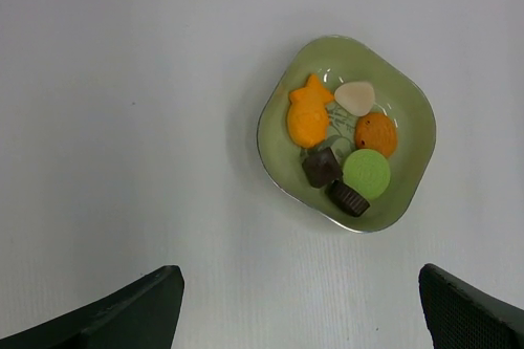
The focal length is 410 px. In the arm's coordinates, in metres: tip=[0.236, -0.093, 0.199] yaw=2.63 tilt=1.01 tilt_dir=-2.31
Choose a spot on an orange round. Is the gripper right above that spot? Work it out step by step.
Orange round: pixel (376, 130)
Spot straight below the gripper: (223, 270)
Gap right in the image ≈ 0.131 m
Gap up in the image ≈ 0.120 m
Image right, in the arm's axes = (cos(yaw), sin(yaw)) = (cos(2.63), sin(2.63)) = (-0.872, 0.490)
Image up, in the arm's axes = (-sin(yaw), cos(yaw)) = (-0.490, -0.872)
Move = gap right × image right + gap up × image up = 0.131 × (-0.872, 0.490) + 0.120 × (-0.490, -0.872) = (-0.173, -0.040) m
Target = tip + move = (0.236, -0.093) + (-0.173, -0.040) = (0.063, -0.133) m
Length of the move = √((-0.173)² + (-0.040)²) = 0.178 m
Lined up (within 0.02 m)? 0.178 ≥ 0.02, so no
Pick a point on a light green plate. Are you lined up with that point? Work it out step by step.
Light green plate: pixel (339, 60)
Spot straight below the gripper: (223, 270)
Gap right in the image ≈ 0.091 m
Gap up in the image ≈ 0.175 m
Image right, in the arm's axes = (cos(yaw), sin(yaw)) = (cos(2.63), sin(2.63)) = (-0.872, 0.490)
Image up, in the arm's axes = (-sin(yaw), cos(yaw)) = (-0.490, -0.872)
Move = gap right × image right + gap up × image up = 0.091 × (-0.872, 0.490) + 0.175 × (-0.490, -0.872) = (-0.165, -0.108) m
Target = tip + move = (0.236, -0.093) + (-0.165, -0.108) = (0.071, -0.201) m
Length of the move = √((-0.165)² + (-0.108)²) = 0.197 m
Lined up (within 0.02 m)? 0.197 ≥ 0.02, so no
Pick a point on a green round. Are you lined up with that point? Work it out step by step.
Green round: pixel (367, 174)
Spot straight below the gripper: (223, 270)
Gap right in the image ≈ 0.120 m
Gap up in the image ≈ 0.080 m
Image right, in the arm's axes = (cos(yaw), sin(yaw)) = (cos(2.63), sin(2.63)) = (-0.872, 0.490)
Image up, in the arm's axes = (-sin(yaw), cos(yaw)) = (-0.490, -0.872)
Move = gap right × image right + gap up × image up = 0.120 × (-0.872, 0.490) + 0.080 × (-0.490, -0.872) = (-0.144, -0.011) m
Target = tip + move = (0.236, -0.093) + (-0.144, -0.011) = (0.092, -0.104) m
Length of the move = √((-0.144)² + (-0.011)²) = 0.144 m
Lined up (within 0.02 m)? 0.144 ≥ 0.02, so no
